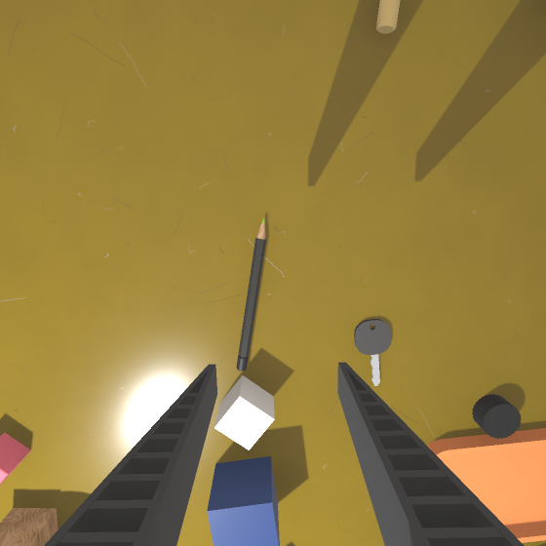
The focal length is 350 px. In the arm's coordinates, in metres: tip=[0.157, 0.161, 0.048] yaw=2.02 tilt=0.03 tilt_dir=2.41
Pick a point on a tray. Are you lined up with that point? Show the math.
Tray: at (503, 476)
Going straight down, the gripper lands at: (271, 311)
Gap right in the picture ≈ 0.186 m
Gap up in the picture ≈ -0.143 m
Picture right, in the arm's axes = (cos(yaw), sin(yaw)) = (cos(2.02), sin(2.02)) = (-0.434, 0.901)
Picture up, in the arm's axes = (-sin(yaw), cos(yaw)) = (-0.901, -0.434)
Move = gap right · picture right + gap up · picture up = 0.186 · (-0.434, 0.901) + (-0.143) · (-0.901, -0.434) = (0.048, 0.230) m
New position = tip + move = (0.157, 0.161) + (0.048, 0.230) = (0.205, 0.391) m
Distance to move = √(0.048² + 0.230²) = 0.235 m
Lined up (within 0.02 m)? 0.235 ≥ 0.02, so no
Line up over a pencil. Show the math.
Pencil: at (252, 298)
Going straight down, the gripper lands at: (271, 311)
Gap right in the picture ≈ -0.014 m
Gap up in the picture ≈ 0.012 m
Picture right, in the arm's axes = (cos(yaw), sin(yaw)) = (cos(2.02), sin(2.02)) = (-0.434, 0.901)
Picture up, in the arm's axes = (-sin(yaw), cos(yaw)) = (-0.901, -0.434)
Move = gap right · picture right + gap up · picture up = -0.014 · (-0.434, 0.901) + 0.012 · (-0.901, -0.434) = (-0.005, -0.018) m
New position = tip + move = (0.157, 0.161) + (-0.005, -0.018) = (0.152, 0.143) m
Distance to move = √((-0.005)² + (-0.018)²) = 0.019 m
Already lined up (within 0.02 m)? 0.019 < 0.02, so yes
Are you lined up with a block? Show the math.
Block: at (244, 504)
Going straight down, the gripper lands at: (271, 311)
Gap right in the picture ≈ -0.022 m
Gap up in the picture ≈ -0.122 m
Picture right, in the arm's axes = (cos(yaw), sin(yaw)) = (cos(2.02), sin(2.02)) = (-0.434, 0.901)
Picture up, in the arm's axes = (-sin(yaw), cos(yaw)) = (-0.901, -0.434)
Move = gap right · picture right + gap up · picture up = -0.022 · (-0.434, 0.901) + (-0.122) · (-0.901, -0.434) = (0.119, 0.033) m
New position = tip + move = (0.157, 0.161) + (0.119, 0.033) = (0.276, 0.194) m
Distance to move = √(0.119² + 0.033²) = 0.123 m
Lined up (within 0.02 m)? 0.123 ≥ 0.02, so no
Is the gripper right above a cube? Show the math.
Cube: at (245, 412)
Going straight down, the gripper lands at: (271, 311)
Gap right in the picture ≈ -0.020 m
Gap up in the picture ≈ -0.062 m
Picture right, in the arm's axes = (cos(yaw), sin(yaw)) = (cos(2.02), sin(2.02)) = (-0.434, 0.901)
Picture up, in the arm's axes = (-sin(yaw), cos(yaw)) = (-0.901, -0.434)
Move = gap right · picture right + gap up · picture up = -0.020 · (-0.434, 0.901) + (-0.062) · (-0.901, -0.434) = (0.065, 0.009) m
New position = tip + move = (0.157, 0.161) + (0.065, 0.009) = (0.222, 0.170) m
Distance to move = √(0.065² + 0.009²) = 0.066 m
Lined up (within 0.02 m)? 0.066 ≥ 0.02, so no
